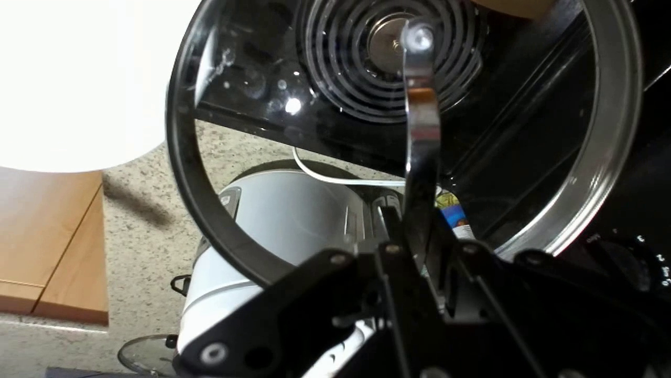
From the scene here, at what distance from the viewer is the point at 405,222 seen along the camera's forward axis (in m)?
0.15

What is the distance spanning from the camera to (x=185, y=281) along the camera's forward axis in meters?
0.78

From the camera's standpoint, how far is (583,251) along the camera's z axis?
33.0 centimetres

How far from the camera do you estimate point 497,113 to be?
0.47 metres

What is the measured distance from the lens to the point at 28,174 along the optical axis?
1.15 m

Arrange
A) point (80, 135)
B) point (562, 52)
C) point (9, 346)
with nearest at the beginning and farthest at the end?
1. point (80, 135)
2. point (562, 52)
3. point (9, 346)

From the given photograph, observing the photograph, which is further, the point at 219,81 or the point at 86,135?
the point at 219,81

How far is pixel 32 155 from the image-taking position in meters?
0.29

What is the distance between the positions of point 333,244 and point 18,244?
1016mm

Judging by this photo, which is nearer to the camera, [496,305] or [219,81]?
[496,305]

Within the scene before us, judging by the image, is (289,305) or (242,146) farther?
(242,146)

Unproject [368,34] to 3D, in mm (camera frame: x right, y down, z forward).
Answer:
(30, -154, 383)

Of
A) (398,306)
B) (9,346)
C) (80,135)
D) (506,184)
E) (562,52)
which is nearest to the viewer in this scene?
(398,306)

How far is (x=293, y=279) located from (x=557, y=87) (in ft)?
1.37

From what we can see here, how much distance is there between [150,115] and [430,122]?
0.24 m

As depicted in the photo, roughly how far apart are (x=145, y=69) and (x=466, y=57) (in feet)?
1.00

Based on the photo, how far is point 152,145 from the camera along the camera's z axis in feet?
0.98

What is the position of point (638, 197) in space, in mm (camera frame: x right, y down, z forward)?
(238, 5, 305)

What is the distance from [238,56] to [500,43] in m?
0.27

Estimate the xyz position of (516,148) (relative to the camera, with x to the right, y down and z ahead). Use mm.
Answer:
(211, -50, 455)

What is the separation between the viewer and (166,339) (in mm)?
937

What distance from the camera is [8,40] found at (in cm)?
30.9

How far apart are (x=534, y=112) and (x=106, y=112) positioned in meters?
0.43
